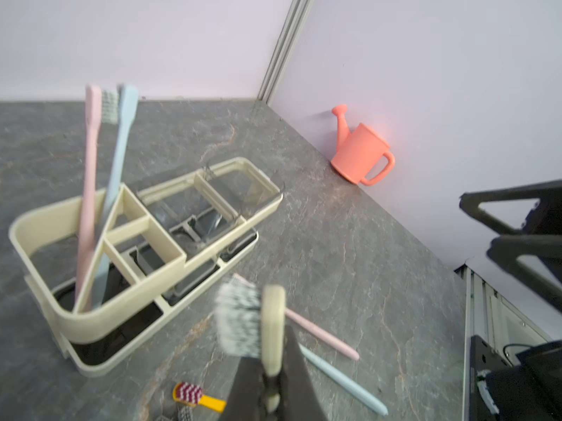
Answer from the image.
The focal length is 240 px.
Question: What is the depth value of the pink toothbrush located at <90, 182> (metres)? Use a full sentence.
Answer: Looking through the camera, the pink toothbrush located at <90, 182> is about 0.154 metres away.

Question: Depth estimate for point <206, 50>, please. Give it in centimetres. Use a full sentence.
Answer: Seen from the camera, point <206, 50> lies at a depth of 53.5 centimetres.

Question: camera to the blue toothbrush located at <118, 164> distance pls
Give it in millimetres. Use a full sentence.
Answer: The distance from the camera to the blue toothbrush located at <118, 164> is 165 millimetres.

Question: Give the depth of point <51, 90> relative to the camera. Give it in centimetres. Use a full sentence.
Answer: The distance between the lens and point <51, 90> is 36.7 centimetres.

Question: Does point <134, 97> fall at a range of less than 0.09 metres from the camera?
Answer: no

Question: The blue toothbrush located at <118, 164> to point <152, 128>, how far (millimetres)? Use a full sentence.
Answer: The blue toothbrush located at <118, 164> and point <152, 128> are 297 millimetres apart.

